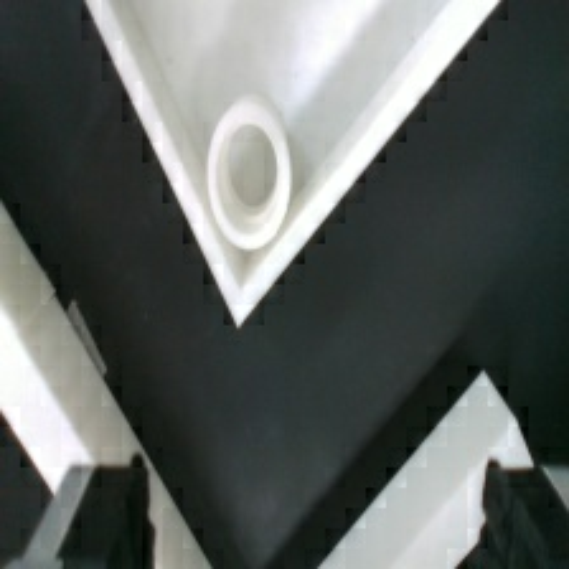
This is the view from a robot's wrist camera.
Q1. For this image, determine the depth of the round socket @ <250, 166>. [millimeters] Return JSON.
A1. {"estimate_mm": 185}

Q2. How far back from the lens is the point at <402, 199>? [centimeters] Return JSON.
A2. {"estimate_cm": 19.0}

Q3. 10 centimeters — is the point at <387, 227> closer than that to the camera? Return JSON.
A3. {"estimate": false}

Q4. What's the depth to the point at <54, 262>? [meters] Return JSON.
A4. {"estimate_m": 0.189}

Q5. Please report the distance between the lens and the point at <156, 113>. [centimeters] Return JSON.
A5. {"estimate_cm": 16.1}

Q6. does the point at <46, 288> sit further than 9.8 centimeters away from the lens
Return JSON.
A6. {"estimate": true}

